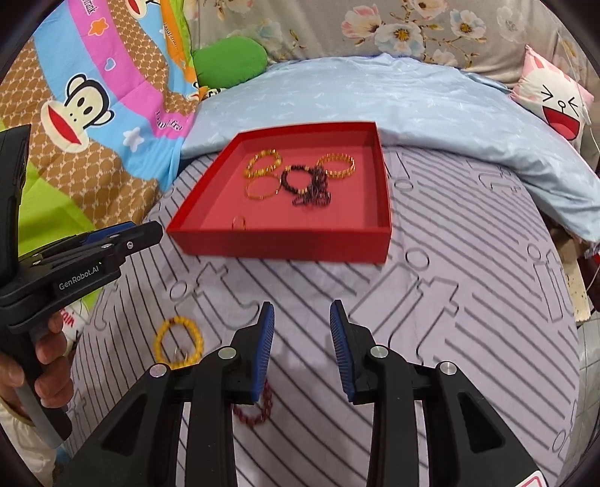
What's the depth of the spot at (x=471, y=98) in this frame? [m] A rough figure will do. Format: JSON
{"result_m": 0.43}
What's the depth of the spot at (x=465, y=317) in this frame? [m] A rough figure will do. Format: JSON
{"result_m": 0.17}
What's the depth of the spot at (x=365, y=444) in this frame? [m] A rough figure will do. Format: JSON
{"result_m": 0.13}
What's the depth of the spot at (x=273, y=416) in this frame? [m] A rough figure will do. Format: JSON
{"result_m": 0.15}
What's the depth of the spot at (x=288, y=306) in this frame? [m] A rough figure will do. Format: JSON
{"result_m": 0.21}
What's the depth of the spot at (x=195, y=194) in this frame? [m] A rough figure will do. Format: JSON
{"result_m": 0.28}
